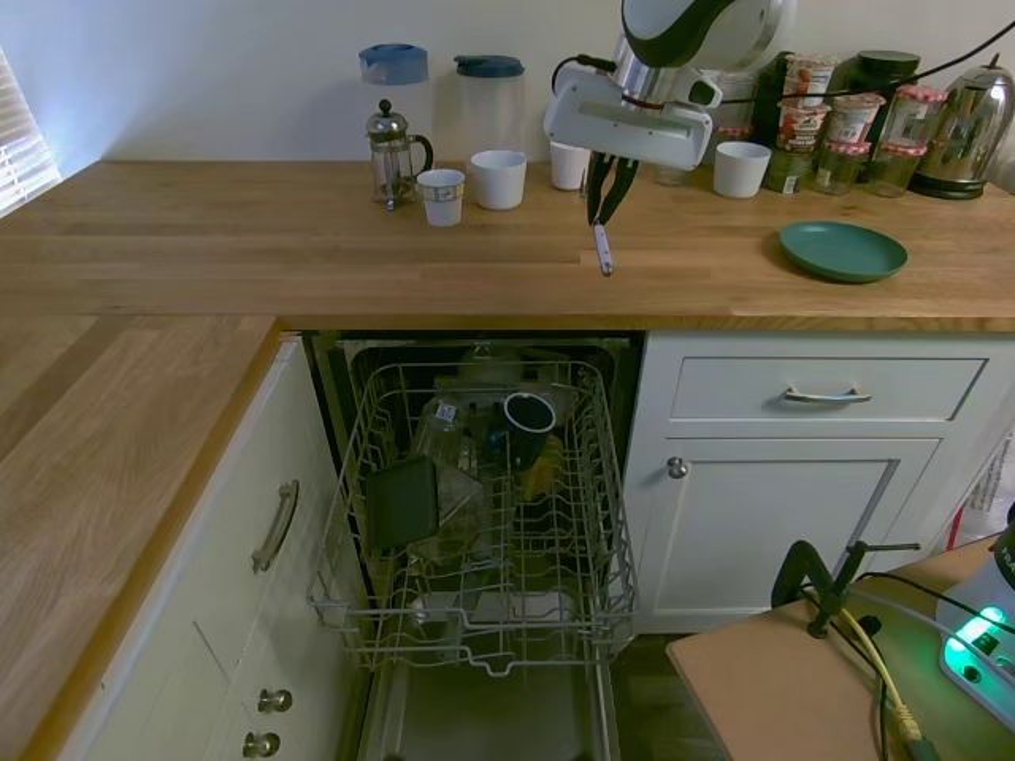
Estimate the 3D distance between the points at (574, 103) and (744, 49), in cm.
19.3
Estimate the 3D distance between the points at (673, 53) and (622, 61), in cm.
14.6
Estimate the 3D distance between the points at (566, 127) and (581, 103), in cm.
3.0
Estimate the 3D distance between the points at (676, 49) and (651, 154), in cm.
21.0
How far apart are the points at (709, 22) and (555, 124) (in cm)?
22.5
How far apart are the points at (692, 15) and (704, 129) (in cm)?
22.9
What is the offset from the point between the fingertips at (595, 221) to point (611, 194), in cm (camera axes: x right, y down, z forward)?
1.5, -2.6, -3.4
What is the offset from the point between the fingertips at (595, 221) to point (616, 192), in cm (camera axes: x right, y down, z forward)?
2.1, -2.8, -3.5
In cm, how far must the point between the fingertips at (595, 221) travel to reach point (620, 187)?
5.7
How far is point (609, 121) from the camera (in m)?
0.737
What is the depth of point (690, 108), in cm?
72.7
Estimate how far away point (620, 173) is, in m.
0.787
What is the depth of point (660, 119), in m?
0.744
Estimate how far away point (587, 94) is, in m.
0.715
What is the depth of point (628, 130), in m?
0.746
